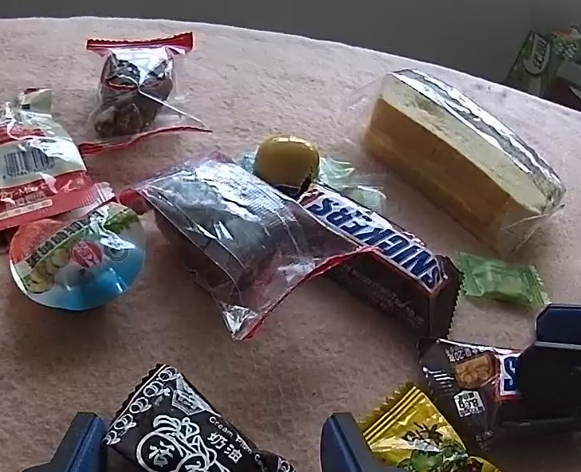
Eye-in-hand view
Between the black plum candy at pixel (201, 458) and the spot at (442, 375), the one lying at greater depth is the spot at (442, 375).
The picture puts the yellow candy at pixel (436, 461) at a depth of 0.126 m.
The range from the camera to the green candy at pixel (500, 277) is 0.205 m.
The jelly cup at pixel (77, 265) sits 0.126 m from the camera.
